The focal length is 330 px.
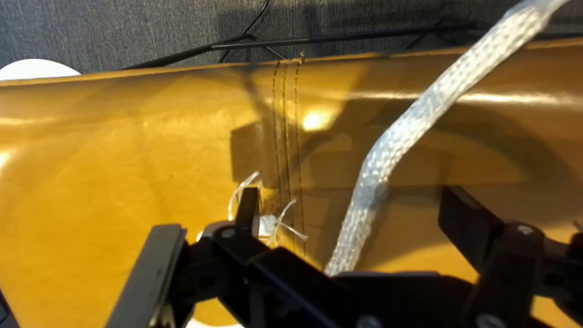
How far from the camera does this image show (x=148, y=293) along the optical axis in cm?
8.4

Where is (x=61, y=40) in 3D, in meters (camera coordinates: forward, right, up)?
(1.033, -0.709, 0.384)

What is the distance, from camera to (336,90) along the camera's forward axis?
174mm

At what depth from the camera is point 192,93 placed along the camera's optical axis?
188 mm

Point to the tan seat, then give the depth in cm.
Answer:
(114, 182), 20.4 cm

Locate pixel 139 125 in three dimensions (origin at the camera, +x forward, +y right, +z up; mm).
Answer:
(192, -87, 22)

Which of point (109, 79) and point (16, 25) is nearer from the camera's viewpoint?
point (109, 79)

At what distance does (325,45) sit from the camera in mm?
901

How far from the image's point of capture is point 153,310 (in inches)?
3.09

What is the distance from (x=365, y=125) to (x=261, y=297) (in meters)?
0.110

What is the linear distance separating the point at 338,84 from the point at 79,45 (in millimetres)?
1136

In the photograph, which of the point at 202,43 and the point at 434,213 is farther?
the point at 202,43

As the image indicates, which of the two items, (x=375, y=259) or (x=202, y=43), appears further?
(x=202, y=43)

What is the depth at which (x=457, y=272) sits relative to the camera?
0.613 ft

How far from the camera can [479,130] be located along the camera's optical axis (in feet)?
0.539

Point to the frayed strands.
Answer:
(266, 224)

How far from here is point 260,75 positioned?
0.185m

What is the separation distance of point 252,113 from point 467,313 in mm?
140

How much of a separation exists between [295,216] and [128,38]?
1.017 meters

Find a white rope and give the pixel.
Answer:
(385, 152)
